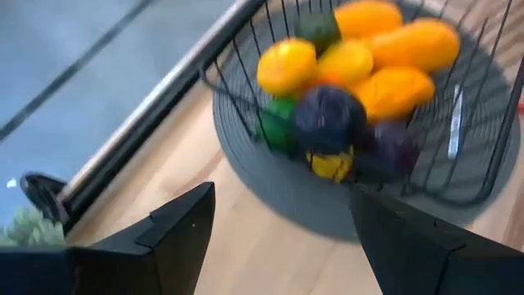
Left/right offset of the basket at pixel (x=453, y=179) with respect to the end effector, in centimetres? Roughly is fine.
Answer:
20 centimetres to the right
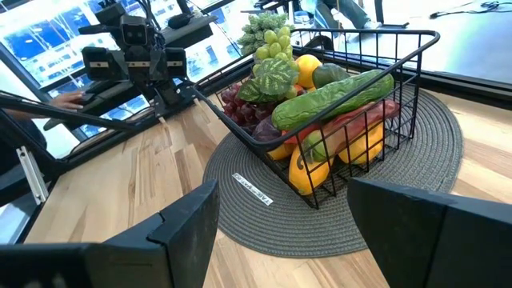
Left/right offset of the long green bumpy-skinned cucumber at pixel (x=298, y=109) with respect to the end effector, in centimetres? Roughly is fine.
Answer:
3 centimetres to the right
